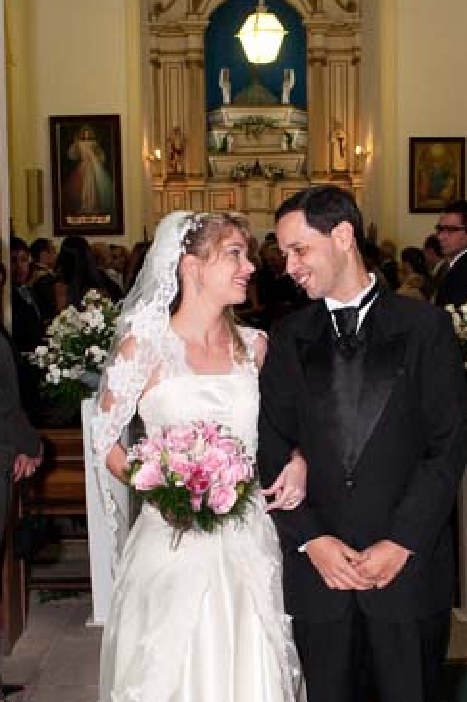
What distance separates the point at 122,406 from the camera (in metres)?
4.38

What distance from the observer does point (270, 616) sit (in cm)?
384

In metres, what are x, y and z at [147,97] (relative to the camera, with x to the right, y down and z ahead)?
(-1.32, -3.86, 20.18)

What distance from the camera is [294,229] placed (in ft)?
11.8

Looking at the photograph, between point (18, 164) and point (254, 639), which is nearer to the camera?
point (254, 639)

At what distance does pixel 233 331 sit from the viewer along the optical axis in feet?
14.6

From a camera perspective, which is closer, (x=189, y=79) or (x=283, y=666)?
(x=283, y=666)

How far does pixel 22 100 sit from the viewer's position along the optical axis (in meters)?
15.1

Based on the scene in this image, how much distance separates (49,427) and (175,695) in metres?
3.84

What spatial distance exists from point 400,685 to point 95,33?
13048 mm

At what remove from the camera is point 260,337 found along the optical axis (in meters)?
4.54

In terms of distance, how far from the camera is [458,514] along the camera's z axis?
7.07 metres

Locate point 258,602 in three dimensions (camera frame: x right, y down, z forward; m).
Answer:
(0.07, 0.74, 3.84)

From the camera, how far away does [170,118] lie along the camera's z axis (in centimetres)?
2408

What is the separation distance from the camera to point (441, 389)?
361 centimetres

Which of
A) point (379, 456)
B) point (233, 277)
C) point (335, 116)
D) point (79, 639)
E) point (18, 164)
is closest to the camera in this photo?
point (379, 456)

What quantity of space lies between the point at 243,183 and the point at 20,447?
59.8 ft

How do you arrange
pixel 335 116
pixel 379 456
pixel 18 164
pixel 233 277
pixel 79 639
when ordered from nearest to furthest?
pixel 379 456 < pixel 233 277 < pixel 79 639 < pixel 18 164 < pixel 335 116

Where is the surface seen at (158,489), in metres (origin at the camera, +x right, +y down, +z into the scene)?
(-0.22, 0.40, 3.78)

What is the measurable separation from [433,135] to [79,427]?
9.96 meters

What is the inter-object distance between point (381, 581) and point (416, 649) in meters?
0.24

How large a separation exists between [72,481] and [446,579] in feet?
12.5

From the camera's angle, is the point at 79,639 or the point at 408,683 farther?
the point at 79,639
